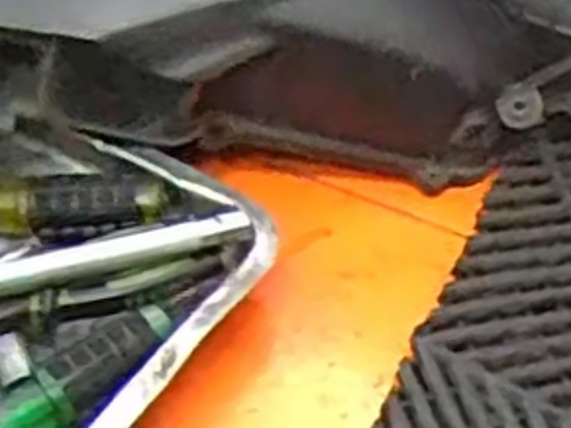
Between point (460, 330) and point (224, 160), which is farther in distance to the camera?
point (224, 160)

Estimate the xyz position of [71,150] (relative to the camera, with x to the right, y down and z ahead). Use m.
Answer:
(-0.112, -0.034, 0.640)

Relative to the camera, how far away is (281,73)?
64.1cm

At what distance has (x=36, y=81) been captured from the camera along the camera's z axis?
620 mm

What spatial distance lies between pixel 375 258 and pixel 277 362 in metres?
0.09

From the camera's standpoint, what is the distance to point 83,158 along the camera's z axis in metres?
0.64

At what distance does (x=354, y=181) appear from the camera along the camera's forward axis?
675 mm

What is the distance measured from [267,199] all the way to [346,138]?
0.06 meters

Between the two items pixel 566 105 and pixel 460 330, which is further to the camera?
pixel 566 105

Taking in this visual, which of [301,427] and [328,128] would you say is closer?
[301,427]

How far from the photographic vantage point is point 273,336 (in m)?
0.60

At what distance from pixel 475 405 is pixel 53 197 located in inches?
9.27

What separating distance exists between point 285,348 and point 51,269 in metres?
0.12

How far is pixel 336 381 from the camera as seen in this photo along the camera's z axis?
0.58 meters

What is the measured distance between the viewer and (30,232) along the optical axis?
623 millimetres

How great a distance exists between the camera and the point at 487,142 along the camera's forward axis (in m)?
0.68

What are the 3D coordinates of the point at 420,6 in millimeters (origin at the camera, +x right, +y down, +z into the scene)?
(76, -116, 671)

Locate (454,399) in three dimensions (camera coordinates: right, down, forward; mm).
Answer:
(80, 88, 574)

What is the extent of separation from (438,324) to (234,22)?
0.19 metres

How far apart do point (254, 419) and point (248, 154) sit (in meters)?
0.16

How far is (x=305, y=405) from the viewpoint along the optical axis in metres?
0.58
